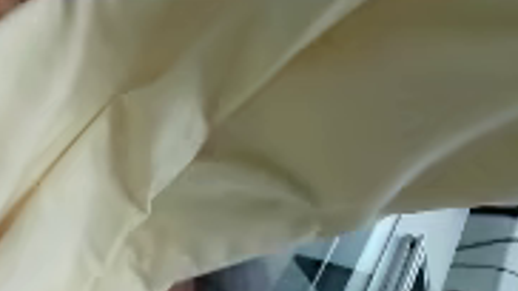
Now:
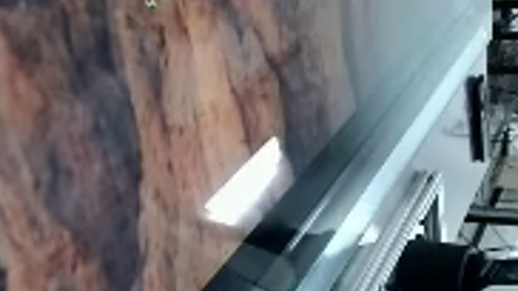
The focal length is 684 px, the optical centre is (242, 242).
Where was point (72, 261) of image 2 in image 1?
out of view
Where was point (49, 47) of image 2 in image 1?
out of view
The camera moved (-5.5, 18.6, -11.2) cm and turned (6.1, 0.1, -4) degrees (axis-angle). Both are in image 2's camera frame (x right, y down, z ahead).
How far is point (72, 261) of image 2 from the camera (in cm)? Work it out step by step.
Same point in image 1: out of view, so can't triangulate
Depth by eye ≈ 36.3 cm
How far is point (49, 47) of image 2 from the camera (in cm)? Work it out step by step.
Same point in image 1: out of view, so can't triangulate
Depth by eye ≈ 33.3 cm
